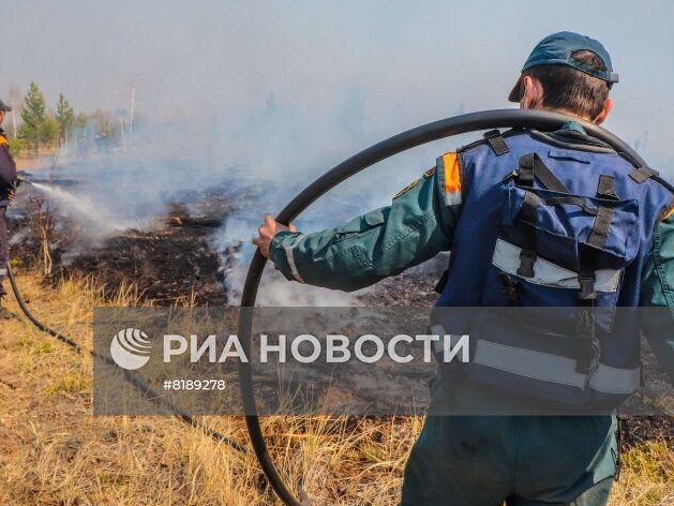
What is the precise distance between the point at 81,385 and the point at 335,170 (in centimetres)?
303

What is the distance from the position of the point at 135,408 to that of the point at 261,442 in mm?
1423

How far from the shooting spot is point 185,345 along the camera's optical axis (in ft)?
15.9

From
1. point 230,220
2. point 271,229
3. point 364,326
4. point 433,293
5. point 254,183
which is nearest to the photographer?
point 271,229

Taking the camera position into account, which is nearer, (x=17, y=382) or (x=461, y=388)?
(x=461, y=388)

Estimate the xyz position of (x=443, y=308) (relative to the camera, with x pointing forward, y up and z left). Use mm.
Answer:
(1690, -164, -315)

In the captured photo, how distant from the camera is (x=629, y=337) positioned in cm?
159

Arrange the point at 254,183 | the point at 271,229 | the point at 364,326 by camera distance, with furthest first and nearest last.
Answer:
1. the point at 254,183
2. the point at 364,326
3. the point at 271,229

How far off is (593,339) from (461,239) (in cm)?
44

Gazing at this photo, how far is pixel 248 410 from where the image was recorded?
109 inches

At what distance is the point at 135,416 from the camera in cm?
376

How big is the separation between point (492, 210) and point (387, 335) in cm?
351

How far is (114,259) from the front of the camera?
7.45 metres

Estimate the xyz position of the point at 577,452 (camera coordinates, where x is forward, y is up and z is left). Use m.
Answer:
(1.61, -0.57, -0.68)

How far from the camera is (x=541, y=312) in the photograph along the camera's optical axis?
1524 mm

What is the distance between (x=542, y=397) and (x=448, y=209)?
57 centimetres

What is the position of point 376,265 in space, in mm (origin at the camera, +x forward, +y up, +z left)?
(1609, -35, -112)

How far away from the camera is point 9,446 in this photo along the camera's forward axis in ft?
11.2

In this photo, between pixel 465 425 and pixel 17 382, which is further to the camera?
pixel 17 382

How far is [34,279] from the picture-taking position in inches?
275

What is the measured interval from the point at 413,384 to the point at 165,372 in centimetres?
190

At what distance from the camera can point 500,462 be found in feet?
5.32

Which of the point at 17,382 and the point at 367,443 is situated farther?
the point at 17,382
